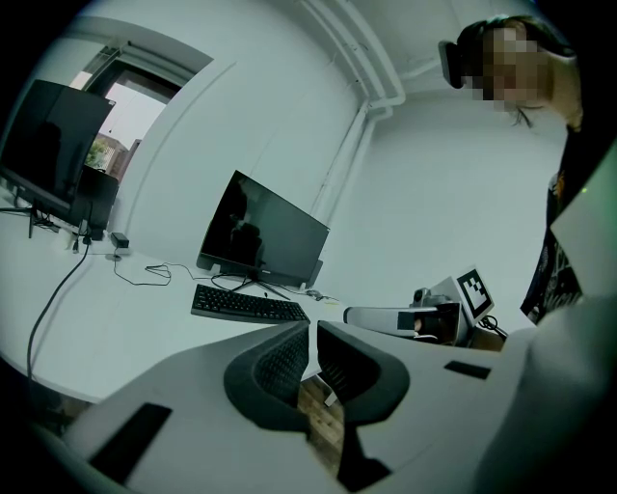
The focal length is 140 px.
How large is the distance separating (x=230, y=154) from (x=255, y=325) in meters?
0.816

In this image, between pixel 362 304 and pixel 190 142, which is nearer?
pixel 190 142

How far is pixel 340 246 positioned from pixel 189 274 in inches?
43.91

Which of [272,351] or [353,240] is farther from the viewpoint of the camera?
[353,240]

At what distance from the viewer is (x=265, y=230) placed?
2.152 ft

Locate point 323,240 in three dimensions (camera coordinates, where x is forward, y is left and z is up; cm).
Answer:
(91.3, -7.7, 4.8)

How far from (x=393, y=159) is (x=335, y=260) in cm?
110.9

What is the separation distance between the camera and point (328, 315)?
765mm

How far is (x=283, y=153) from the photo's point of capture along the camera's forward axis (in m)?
0.845

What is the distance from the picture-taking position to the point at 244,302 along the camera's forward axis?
0.478m

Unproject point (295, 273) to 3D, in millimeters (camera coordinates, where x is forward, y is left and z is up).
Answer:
(834, 91, -146)

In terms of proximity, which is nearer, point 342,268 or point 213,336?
point 213,336

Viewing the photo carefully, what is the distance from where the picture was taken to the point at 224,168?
639 mm

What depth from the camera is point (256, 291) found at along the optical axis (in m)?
0.686

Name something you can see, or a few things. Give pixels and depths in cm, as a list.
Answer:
- keyboard (248, 306): 47.1 cm

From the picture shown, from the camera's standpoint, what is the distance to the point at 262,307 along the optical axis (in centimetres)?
51.1

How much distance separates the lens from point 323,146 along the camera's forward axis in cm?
104.0

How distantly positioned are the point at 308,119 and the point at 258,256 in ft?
3.414
